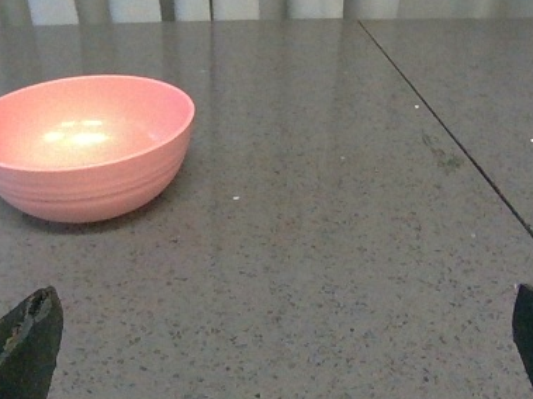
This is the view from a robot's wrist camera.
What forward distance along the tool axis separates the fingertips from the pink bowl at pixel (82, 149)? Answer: 27.5 cm
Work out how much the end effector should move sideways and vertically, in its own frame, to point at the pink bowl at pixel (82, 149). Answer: left 11.0 cm / down 11.3 cm
